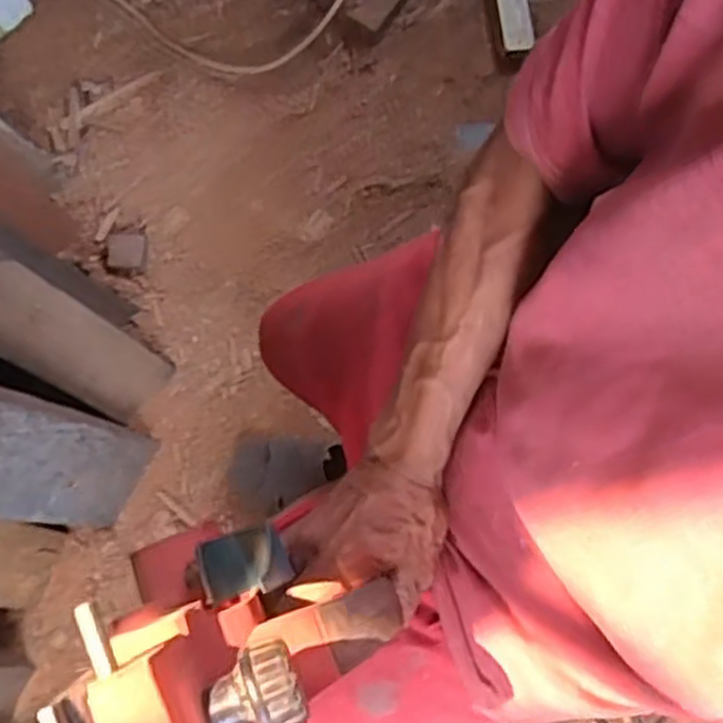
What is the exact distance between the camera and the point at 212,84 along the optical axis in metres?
1.444

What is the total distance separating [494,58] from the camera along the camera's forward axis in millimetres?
1483

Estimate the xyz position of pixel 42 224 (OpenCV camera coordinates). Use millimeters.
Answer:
(-516, -222, 1353)

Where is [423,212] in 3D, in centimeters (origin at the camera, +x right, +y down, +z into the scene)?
(10.7, -25.5, 142.4)

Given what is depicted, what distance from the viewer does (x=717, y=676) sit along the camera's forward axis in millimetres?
361

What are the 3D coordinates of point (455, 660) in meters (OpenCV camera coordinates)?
(0.062, 0.198, 0.551)

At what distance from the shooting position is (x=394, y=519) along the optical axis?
510mm

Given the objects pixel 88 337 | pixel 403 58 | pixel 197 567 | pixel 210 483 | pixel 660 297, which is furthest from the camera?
pixel 403 58

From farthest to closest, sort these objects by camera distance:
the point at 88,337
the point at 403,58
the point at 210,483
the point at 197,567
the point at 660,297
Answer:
1. the point at 403,58
2. the point at 210,483
3. the point at 88,337
4. the point at 197,567
5. the point at 660,297

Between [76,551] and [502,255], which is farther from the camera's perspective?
[76,551]

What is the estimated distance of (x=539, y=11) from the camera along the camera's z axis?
5.074 feet

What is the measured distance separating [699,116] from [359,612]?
30.6 centimetres

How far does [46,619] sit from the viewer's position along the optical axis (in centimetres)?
122.4

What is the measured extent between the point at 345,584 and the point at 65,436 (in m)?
0.700

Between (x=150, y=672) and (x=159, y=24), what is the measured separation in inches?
54.23

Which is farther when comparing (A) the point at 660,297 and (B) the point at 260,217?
(B) the point at 260,217

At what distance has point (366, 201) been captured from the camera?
1.417 metres

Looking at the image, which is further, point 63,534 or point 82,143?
point 82,143

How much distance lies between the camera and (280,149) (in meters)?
1.418

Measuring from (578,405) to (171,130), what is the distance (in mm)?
1189

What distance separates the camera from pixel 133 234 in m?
1.373

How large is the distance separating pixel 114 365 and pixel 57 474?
196 mm

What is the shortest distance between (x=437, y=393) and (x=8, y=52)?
1.323 m
